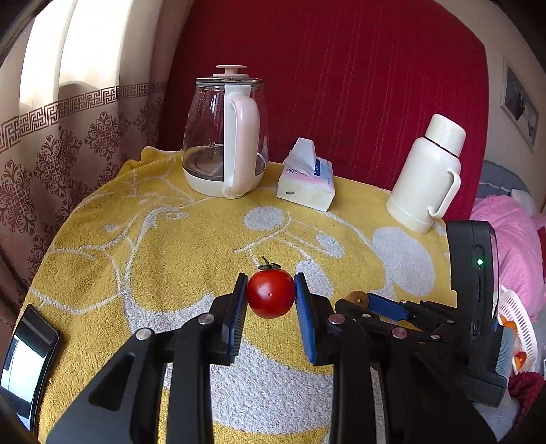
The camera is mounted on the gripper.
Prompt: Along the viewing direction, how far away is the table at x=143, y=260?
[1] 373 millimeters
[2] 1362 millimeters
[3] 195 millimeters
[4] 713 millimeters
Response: 3

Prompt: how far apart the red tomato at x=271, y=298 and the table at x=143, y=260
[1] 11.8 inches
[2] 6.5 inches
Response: 2

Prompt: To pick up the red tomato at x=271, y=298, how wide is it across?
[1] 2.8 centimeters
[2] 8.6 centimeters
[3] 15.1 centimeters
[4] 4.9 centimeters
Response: 1

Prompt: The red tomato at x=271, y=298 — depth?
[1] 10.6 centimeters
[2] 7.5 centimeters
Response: 1

